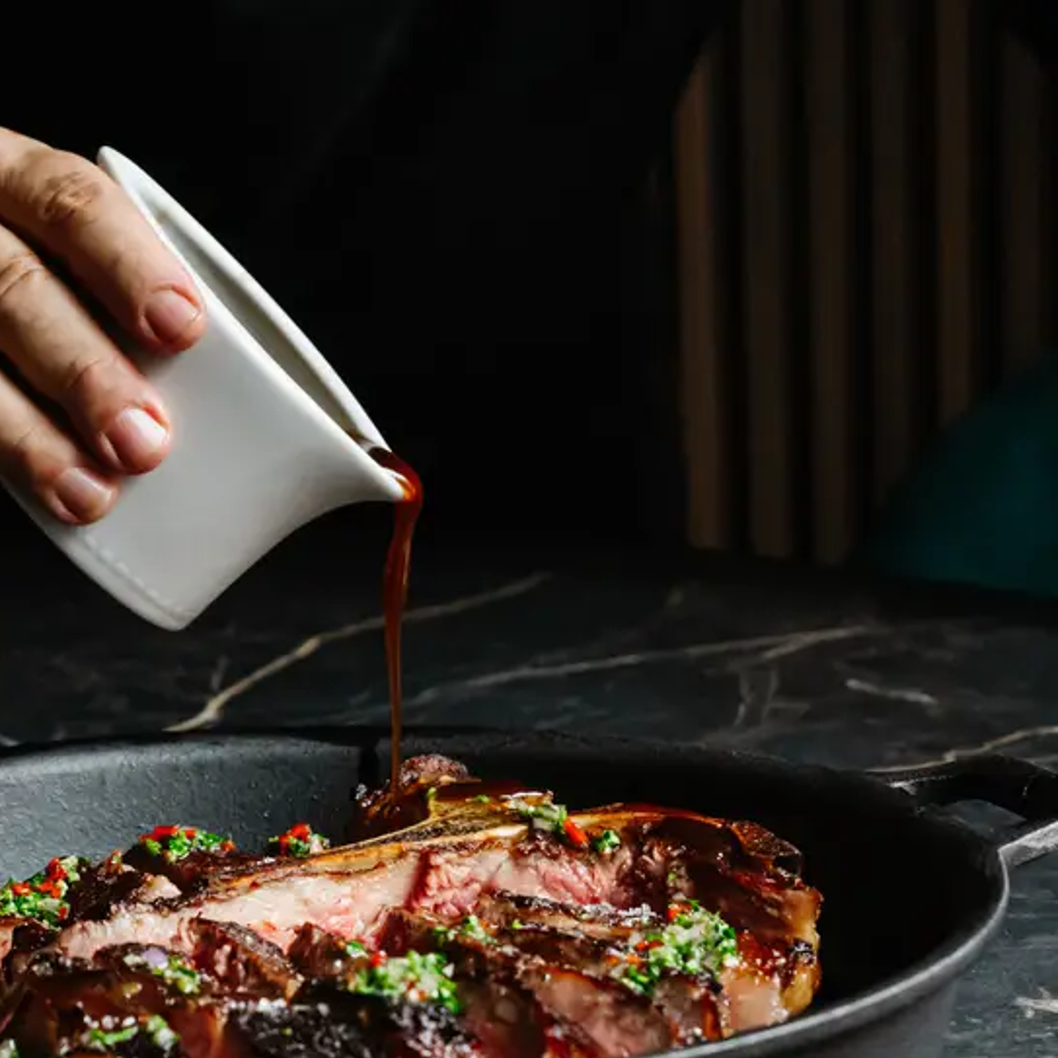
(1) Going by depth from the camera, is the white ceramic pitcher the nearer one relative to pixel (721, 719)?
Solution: yes
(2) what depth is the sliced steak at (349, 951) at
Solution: 0.750 meters
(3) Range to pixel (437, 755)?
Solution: 0.898 meters
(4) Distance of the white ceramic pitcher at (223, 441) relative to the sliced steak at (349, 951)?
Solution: 0.137 meters
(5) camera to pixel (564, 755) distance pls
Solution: 0.893 meters
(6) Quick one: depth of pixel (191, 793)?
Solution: 0.909 meters
